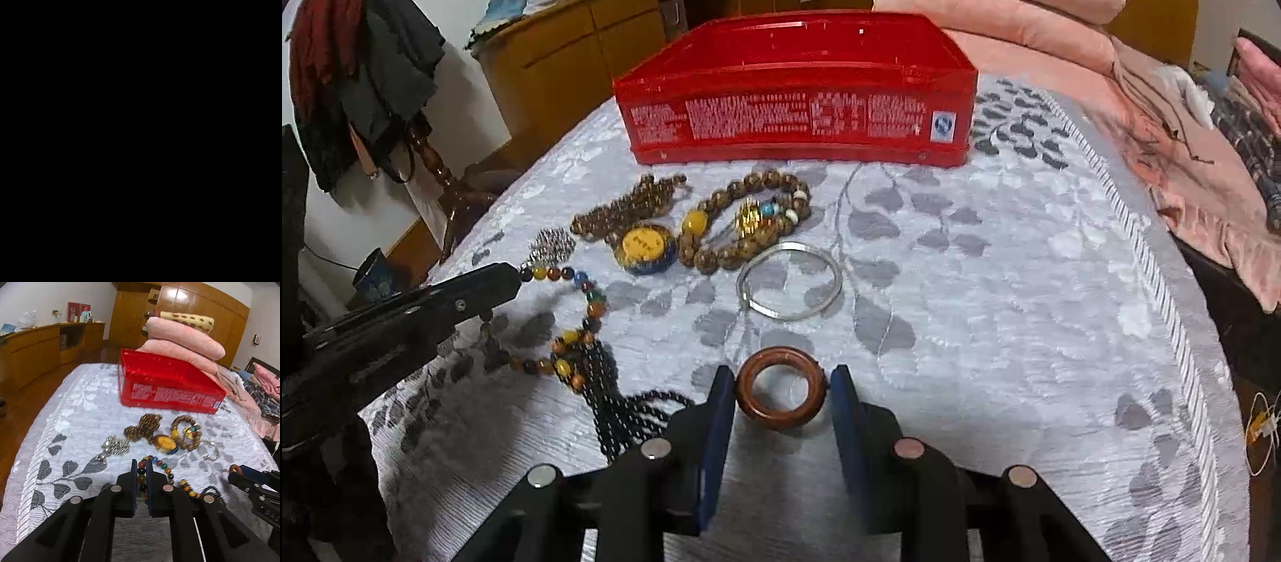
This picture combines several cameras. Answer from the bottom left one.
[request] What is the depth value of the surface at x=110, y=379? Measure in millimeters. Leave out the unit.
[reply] 326
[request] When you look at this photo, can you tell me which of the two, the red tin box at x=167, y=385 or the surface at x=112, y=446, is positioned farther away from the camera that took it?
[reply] red tin box at x=167, y=385
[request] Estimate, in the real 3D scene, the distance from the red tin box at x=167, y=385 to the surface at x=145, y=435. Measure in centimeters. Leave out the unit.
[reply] 10.1
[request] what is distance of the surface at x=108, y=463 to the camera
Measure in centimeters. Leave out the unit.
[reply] 15.1
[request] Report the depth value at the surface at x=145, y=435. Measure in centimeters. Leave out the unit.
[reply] 19.2
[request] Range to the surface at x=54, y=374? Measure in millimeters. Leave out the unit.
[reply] 1299
